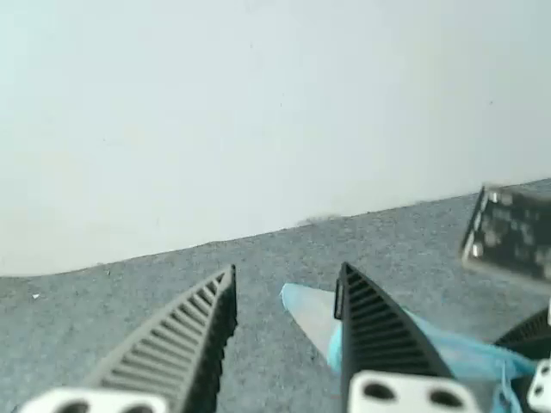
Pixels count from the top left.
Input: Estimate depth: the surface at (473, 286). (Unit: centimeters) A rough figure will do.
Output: About 39cm
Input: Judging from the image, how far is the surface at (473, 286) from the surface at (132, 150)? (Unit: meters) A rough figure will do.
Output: About 0.40m
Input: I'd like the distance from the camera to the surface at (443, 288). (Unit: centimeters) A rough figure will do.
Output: About 40cm
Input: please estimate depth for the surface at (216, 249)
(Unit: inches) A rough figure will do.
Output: About 20in
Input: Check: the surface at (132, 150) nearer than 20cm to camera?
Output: No
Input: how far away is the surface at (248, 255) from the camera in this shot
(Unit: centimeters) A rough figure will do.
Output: About 50cm
